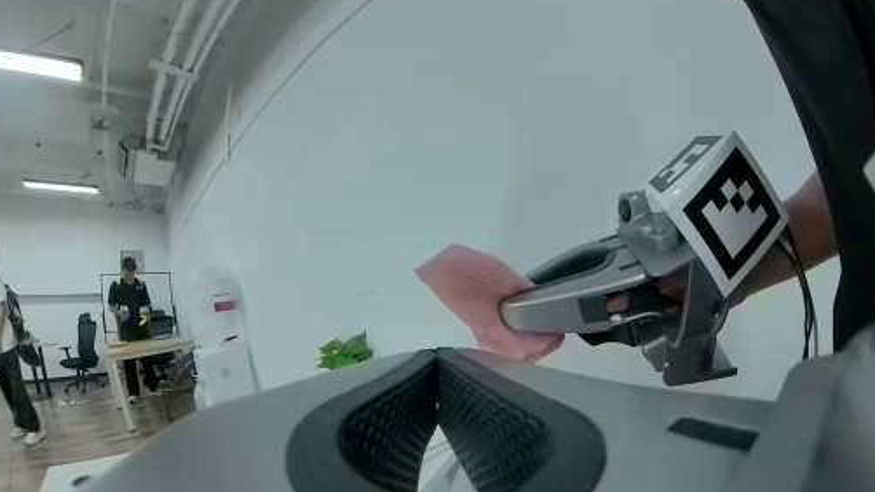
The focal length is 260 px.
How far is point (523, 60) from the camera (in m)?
0.568
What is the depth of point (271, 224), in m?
1.167
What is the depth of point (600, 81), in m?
0.475
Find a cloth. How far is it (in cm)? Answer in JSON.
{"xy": [466, 280], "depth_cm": 19.3}
